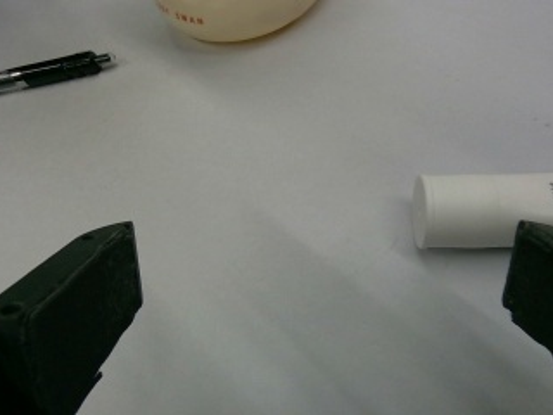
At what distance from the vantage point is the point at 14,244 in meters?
0.166

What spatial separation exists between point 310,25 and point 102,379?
193mm

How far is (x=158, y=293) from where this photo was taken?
0.462ft

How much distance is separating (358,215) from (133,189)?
0.325 ft

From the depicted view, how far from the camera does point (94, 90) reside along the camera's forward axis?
0.211 meters

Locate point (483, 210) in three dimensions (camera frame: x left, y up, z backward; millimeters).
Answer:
(-62, -1, -111)

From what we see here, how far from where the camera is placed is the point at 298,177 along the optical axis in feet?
0.511

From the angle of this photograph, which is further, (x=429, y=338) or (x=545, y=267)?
(x=429, y=338)

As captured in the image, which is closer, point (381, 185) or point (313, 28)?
point (381, 185)

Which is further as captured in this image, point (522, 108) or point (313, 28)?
point (313, 28)

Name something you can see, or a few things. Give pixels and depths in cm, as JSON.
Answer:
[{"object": "black pen", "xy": [11, 80], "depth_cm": 21.9}, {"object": "white tube", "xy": [534, 210], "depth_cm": 10.9}]

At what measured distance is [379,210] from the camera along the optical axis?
141 millimetres

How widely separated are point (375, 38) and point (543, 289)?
0.159m

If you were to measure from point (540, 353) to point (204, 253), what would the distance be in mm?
115

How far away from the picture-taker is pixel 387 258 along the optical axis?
131 mm

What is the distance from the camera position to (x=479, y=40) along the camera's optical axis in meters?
0.177

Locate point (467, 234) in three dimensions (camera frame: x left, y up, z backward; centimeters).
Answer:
(-5.9, -0.8, -11.5)

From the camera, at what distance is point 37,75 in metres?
0.217
